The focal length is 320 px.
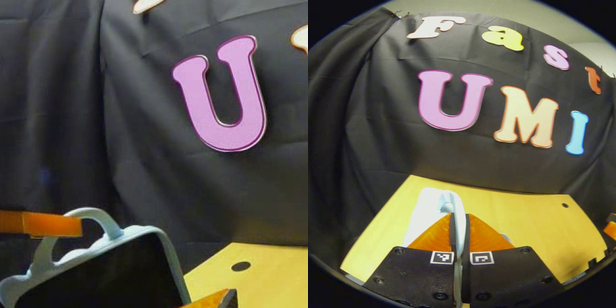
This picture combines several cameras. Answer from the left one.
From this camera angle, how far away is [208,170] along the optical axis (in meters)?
0.865

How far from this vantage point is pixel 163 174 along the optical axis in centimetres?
101.1

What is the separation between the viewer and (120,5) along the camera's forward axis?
1.103m

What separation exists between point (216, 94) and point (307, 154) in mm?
305

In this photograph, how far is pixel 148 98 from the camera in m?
0.992

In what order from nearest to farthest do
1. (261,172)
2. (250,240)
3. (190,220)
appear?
(261,172) < (250,240) < (190,220)

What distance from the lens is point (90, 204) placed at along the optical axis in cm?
109.7

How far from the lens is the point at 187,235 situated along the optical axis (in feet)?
3.317

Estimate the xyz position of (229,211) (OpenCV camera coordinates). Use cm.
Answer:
(21.2, 18.7, 85.8)

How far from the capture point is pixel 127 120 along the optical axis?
108.4 centimetres

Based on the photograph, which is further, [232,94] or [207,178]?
[207,178]

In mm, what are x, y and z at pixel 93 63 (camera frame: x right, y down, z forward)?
(-261, -366, 1130)

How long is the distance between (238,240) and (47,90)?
843 millimetres

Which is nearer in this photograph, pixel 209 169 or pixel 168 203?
pixel 209 169

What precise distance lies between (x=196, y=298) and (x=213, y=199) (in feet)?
1.091

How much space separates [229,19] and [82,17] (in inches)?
25.42

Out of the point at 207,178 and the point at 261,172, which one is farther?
the point at 207,178

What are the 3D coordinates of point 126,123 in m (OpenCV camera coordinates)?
(-0.102, -0.117, 1.098)

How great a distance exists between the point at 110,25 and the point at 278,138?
85.4cm

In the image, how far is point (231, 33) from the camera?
75.4cm

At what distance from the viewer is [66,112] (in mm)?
1065

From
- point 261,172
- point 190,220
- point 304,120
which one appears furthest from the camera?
point 190,220

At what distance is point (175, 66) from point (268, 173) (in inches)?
17.80
